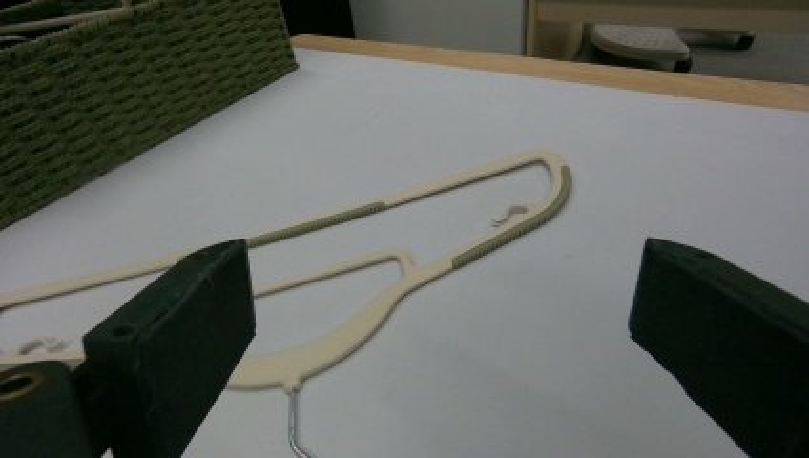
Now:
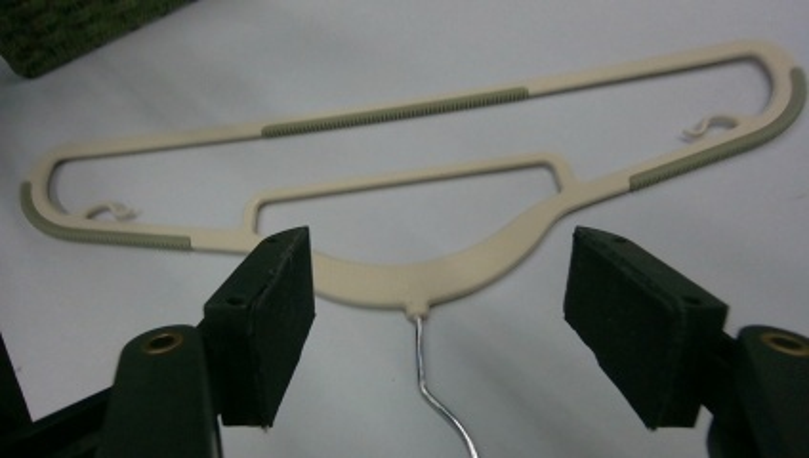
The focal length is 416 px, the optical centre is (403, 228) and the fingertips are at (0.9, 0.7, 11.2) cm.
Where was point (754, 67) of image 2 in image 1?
[542, 167]
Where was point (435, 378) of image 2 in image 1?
[305, 438]
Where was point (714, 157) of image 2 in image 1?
[512, 236]
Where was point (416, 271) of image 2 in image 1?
[293, 353]
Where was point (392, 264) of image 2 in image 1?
[275, 351]
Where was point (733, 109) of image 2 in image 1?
[526, 199]
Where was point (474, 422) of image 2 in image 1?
out of view
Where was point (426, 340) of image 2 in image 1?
[299, 409]
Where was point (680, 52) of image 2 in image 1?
[493, 161]
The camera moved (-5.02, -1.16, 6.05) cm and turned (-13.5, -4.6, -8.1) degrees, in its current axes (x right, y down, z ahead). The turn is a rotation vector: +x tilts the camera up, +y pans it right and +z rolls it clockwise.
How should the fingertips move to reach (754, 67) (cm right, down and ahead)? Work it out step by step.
Same point in image 1: (542, 167)
Lens distortion: small
With the camera's turn undone = (542, 167) rotated by (13.5, 4.6, 8.1) degrees = (605, 83)
Shift in x = 605 - 754 = -149 px
Pixels from centre = 605 - 403 = 202 px
Depth = (focal length * move right - pixels from centre * move ahead) / shift = (416 * (-5.02) - 202 * 6.05) / (-149) = (-2088.32 - 1222.1) / (-149) = -3310.42 / (-149) = 22.2 cm
Right of the camera ≈ 18.9 cm
Down from the camera ≈ -8.7 cm
From the fingertips = (right, down, depth) - fingertips = (18.9, -8.7, 22.2) - (0.9, 0.7, 11.2) = (18.0, -9.4, 11.0) cm
Is that point where the fingertips would close? no
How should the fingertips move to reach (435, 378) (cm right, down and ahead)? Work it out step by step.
Same point in image 1: (305, 438)
Lens distortion: small
With the camera's turn undone = (305, 438) rotated by (13.5, 4.6, 8.1) degrees = (327, 312)
Shift in x = 327 - 435 = -108 px
Pixels from centre = 327 - 403 = -76 px
Depth = (focal length * move right - pixels from centre * move ahead) / shift = (416 * (-5.02) - (-76) * 6.05) / (-108) = (-2088.32 - (-459.8)) / (-108) = -1628.52 / (-108) = 15.1 cm
Right of the camera = (x - centre x) * depth / focal length = (435 - 403) * 15.1 / 416 = 1.2 cm
Down from the camera = (y - centre y) * depth / focal length = (378 - 228) * 15.1 / 416 = 5.4 cm
From the fingertips = (right, down, depth) - fingertips = (1.2, 5.4, 15.1) - (0.9, 0.7, 11.2) = (0.3, 4.7, 3.9) cm
Is that point where the fingertips would close? no
